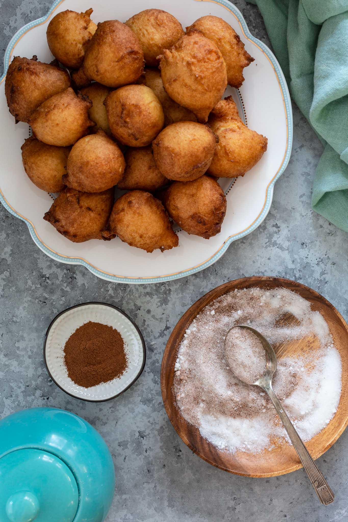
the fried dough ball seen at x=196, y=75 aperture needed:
4.5 centimetres
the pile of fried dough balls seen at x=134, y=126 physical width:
19.5 centimetres
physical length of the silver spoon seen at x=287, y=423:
15.9 centimetres
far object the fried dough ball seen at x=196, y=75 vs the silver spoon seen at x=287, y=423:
the silver spoon
